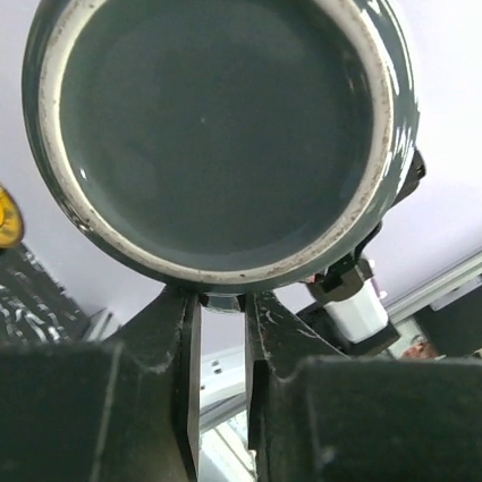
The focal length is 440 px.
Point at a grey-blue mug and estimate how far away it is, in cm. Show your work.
Location: (221, 112)
Opposite edges: (25, 117), (417, 117)
Size in the image = 417 − 25 = 392 px
Physical size ≈ 8.0 cm
Depth = focal length × physical size / size in the image = 440 × 8.0 / 392 = 9.0 cm
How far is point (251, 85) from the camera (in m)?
0.09
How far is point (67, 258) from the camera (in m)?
0.79
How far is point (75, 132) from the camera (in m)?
0.09
